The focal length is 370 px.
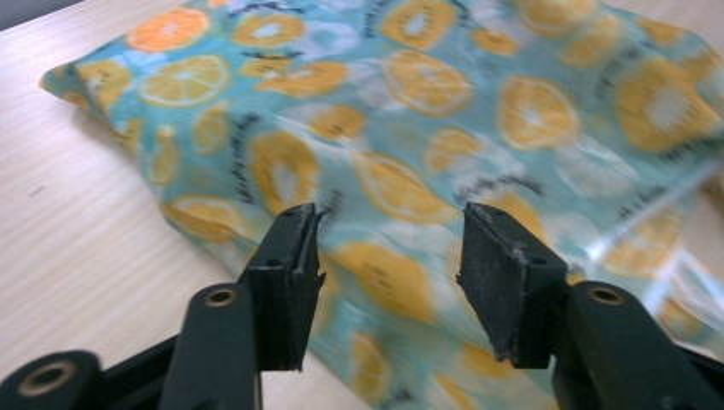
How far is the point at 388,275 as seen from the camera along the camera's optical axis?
0.508ft

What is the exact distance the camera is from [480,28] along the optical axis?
0.224m

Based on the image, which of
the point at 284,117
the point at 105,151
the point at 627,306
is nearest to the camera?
the point at 627,306

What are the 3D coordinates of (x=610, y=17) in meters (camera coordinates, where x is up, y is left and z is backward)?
(0.100, -0.132, -0.196)

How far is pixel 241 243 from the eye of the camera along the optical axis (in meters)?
0.183

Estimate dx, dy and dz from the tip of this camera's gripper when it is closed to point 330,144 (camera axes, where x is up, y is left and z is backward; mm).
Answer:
(35, 24, -56)

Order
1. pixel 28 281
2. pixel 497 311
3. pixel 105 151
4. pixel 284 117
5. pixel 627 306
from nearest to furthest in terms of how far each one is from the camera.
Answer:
pixel 627 306 < pixel 497 311 < pixel 284 117 < pixel 28 281 < pixel 105 151

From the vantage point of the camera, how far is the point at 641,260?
195mm

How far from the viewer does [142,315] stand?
187 millimetres

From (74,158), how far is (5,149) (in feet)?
0.162

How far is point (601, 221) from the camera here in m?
0.193

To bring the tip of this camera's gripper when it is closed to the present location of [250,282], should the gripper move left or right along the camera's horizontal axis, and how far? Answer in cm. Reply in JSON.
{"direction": "left", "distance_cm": 3.1}

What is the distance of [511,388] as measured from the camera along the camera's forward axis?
148 millimetres

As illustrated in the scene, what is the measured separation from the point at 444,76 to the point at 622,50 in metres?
0.092

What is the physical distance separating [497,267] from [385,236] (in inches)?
3.17

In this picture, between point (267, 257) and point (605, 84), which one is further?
point (605, 84)

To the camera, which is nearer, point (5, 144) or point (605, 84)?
point (605, 84)

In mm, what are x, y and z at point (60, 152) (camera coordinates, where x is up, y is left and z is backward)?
(36, 204, -249)

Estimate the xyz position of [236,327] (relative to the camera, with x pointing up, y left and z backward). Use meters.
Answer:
(-0.019, 0.020, -0.059)

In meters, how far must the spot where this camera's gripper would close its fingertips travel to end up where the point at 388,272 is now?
0.046

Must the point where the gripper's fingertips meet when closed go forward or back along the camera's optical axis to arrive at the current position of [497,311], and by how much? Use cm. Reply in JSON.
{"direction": "back", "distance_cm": 3.1}

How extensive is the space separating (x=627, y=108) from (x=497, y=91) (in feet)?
0.221

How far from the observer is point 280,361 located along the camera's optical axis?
0.240 ft

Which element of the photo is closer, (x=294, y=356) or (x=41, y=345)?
(x=294, y=356)

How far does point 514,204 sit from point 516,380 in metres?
0.086

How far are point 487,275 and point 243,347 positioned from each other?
0.058 m

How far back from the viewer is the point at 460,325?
14.6 centimetres
